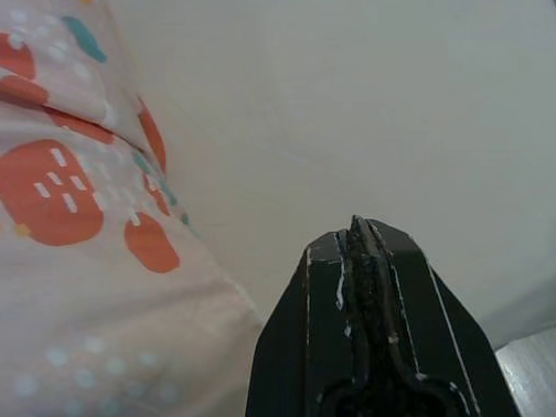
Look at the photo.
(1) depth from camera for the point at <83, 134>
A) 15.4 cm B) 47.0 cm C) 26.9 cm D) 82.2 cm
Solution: A
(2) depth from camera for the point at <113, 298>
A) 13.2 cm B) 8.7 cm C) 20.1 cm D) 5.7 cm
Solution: A
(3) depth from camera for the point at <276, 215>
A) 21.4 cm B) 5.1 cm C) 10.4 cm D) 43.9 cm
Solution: A
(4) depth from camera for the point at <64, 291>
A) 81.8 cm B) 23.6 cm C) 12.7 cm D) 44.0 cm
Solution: C
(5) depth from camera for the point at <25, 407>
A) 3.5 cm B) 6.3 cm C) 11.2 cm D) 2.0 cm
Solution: C
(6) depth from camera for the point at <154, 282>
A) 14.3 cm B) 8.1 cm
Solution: A
